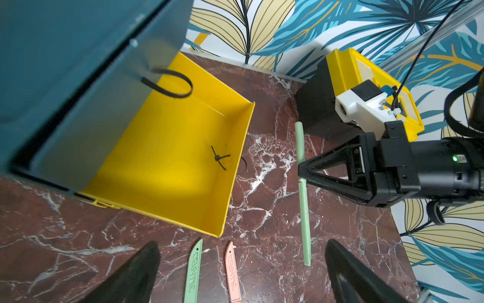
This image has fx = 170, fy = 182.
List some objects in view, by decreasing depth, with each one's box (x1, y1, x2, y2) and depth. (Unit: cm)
1. pink plastic knife: [225, 241, 241, 303]; 28.7 cm
2. green plastic knife: [184, 239, 203, 303]; 26.4 cm
3. black yellow storage box: [81, 53, 255, 237]; 24.2 cm
4. blue-gray cabinet: [0, 0, 193, 194]; 8.0 cm

